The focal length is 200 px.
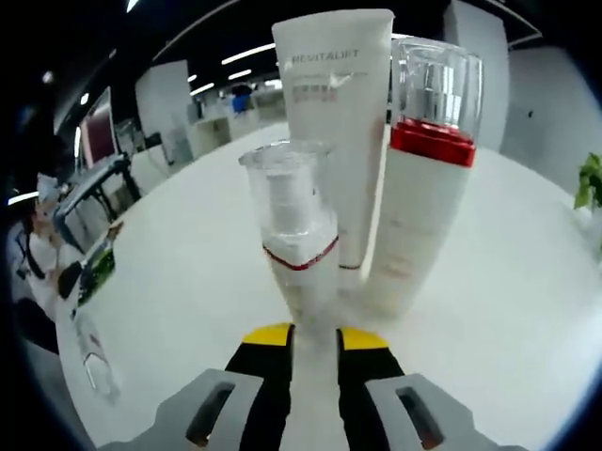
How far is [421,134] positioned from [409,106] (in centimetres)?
1.4

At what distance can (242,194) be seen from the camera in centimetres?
30.1

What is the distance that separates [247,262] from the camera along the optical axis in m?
0.19

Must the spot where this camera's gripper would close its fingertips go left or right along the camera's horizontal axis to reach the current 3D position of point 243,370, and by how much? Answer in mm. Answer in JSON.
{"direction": "left", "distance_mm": 38}

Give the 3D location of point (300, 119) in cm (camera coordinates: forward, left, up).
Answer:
(8.4, 0.6, 5.5)

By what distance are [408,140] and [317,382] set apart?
0.470ft

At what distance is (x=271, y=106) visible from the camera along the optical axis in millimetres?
1491

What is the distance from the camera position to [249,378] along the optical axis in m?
0.06

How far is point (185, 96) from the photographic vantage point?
2611 mm

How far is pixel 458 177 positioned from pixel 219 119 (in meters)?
3.36

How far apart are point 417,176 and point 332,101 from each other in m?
0.05

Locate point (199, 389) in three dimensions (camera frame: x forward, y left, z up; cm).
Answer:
(4.4, 3.9, -5.2)

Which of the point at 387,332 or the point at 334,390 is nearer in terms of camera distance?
the point at 334,390

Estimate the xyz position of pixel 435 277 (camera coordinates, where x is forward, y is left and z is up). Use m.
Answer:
(0.158, -0.114, -0.039)

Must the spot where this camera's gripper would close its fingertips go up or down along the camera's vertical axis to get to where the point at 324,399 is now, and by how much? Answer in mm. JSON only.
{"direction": "down", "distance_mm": 49}

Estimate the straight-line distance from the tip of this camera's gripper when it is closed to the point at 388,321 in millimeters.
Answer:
47

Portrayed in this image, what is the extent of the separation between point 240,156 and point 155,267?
38.2 cm

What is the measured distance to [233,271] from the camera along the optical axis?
0.600 ft

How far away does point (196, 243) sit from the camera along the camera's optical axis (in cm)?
21.8

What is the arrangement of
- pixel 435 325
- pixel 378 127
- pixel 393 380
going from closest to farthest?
pixel 393 380, pixel 378 127, pixel 435 325

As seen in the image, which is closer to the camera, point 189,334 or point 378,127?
point 378,127

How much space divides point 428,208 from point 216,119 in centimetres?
336.1

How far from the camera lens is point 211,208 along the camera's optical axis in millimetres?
280

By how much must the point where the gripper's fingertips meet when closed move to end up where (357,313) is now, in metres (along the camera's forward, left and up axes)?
(0.015, -0.023, -0.005)

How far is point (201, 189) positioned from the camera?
342mm

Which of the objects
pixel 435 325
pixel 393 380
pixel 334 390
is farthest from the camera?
pixel 435 325

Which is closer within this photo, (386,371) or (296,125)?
(386,371)
